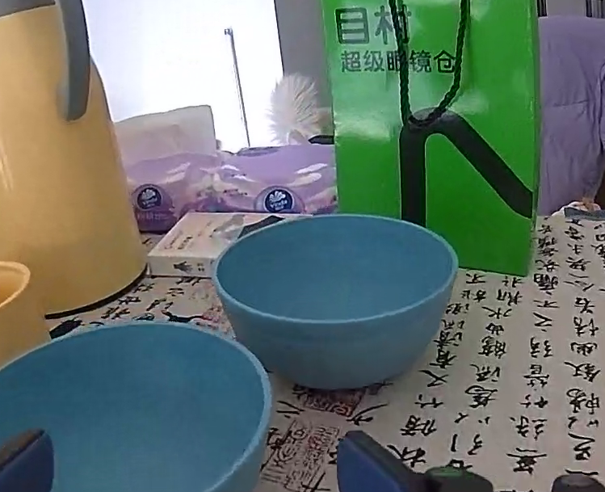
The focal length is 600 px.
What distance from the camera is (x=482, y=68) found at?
1.426ft

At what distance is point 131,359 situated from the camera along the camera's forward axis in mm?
306

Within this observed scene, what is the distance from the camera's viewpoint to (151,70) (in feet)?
9.64

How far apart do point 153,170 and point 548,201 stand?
2.433ft

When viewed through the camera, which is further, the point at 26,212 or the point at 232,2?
the point at 232,2

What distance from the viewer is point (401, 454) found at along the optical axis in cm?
30.6

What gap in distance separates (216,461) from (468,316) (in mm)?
224

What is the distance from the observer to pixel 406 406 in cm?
34.2

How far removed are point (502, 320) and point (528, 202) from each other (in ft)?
0.33

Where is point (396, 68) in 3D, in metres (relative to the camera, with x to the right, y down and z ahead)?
(0.078, -0.142, 0.464)

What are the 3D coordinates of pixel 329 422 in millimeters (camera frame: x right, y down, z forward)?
(17, 100, 334)

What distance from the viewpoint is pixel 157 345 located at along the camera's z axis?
30.5 cm

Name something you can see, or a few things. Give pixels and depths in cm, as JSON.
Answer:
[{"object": "printed tablecloth", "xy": [598, 401], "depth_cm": 32.8}]

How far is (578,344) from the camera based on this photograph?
38.6cm

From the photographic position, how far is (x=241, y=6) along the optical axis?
2649mm

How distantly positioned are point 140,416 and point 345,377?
0.12 m

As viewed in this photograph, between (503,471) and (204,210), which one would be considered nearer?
(503,471)

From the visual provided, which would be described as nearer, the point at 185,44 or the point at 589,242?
the point at 589,242
